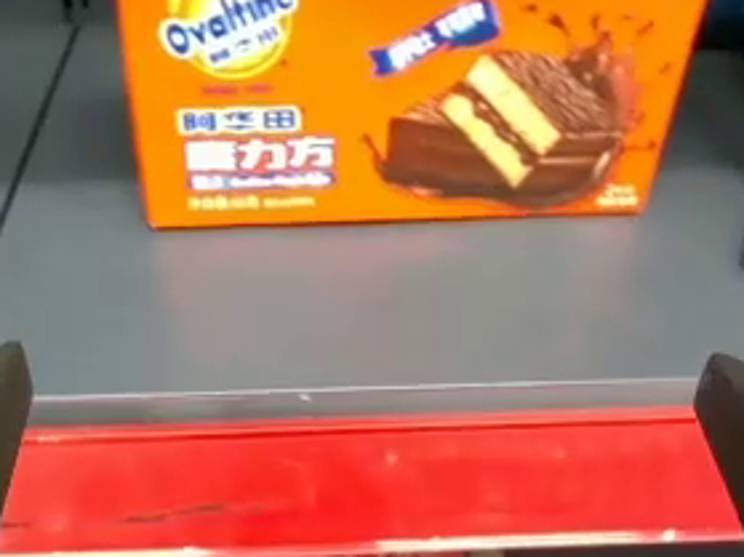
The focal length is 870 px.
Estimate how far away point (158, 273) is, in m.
0.291
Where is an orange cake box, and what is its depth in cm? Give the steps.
Pixel: (409, 70)
Edges: (124, 75), (684, 75)
Size in pixels = 684 - 124 = 560 px
True size: about 17.8 cm
Distance = focal length * true size / size in pixels = 870 * 17.8 / 560 = 27.7 cm
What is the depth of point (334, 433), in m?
0.245
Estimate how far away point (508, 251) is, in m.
0.297
